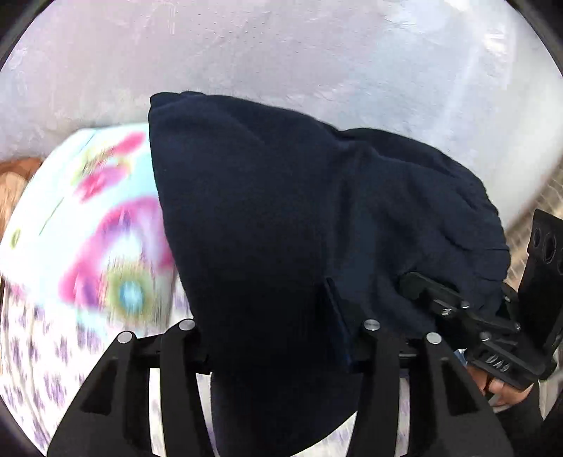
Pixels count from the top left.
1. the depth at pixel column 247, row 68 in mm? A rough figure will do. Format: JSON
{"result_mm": 292}
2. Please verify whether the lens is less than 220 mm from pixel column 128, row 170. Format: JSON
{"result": false}
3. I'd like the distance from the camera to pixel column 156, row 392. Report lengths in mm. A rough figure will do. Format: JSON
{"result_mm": 183}
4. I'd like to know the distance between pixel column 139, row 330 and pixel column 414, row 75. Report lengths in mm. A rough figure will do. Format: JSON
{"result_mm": 615}
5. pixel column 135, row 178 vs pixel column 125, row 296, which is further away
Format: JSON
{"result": "pixel column 135, row 178"}
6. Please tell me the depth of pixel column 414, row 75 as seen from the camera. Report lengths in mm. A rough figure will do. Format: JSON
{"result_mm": 283}
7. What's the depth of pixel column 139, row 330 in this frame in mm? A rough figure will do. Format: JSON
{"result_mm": 192}
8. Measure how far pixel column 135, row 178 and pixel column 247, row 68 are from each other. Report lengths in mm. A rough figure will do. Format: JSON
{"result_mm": 265}
